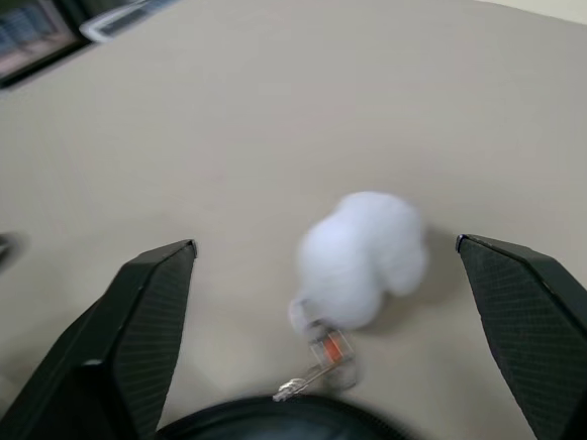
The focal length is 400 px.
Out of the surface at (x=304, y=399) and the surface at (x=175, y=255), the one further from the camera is the surface at (x=304, y=399).
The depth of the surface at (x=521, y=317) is 7.8 centimeters.
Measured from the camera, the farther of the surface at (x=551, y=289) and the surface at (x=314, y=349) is the surface at (x=314, y=349).
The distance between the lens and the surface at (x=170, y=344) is 8.3 centimeters.
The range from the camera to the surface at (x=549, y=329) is 7.0 centimeters.
